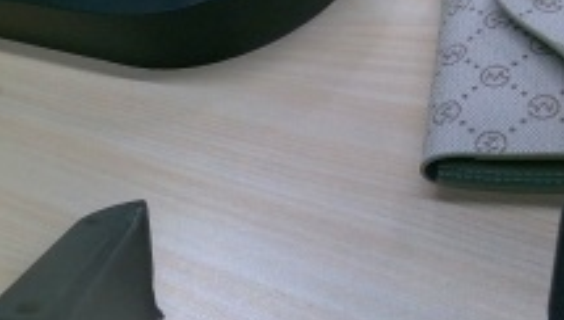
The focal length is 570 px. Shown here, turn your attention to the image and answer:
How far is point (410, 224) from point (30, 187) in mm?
149

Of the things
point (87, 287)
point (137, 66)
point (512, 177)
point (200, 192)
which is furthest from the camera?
point (137, 66)

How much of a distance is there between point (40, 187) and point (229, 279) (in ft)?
0.312

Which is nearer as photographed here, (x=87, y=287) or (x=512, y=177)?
(x=87, y=287)

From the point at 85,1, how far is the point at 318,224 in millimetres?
193

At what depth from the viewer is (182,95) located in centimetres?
23.7

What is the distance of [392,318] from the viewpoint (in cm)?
15.6

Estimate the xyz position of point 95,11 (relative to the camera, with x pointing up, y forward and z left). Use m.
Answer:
(0.060, 0.238, 0.075)

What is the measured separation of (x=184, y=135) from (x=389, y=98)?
0.258 feet

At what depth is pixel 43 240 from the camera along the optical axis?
208mm

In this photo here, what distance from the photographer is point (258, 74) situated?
23.3 centimetres

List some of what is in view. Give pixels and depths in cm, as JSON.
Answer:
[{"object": "pouch", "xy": [546, 53], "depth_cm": 17.0}]

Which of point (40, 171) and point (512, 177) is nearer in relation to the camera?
point (512, 177)

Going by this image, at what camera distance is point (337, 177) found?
19.1 cm

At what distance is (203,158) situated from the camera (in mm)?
212

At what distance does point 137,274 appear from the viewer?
0.290 ft

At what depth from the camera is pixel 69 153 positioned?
233 millimetres

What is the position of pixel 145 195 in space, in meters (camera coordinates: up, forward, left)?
(-0.013, 0.208, 0.049)
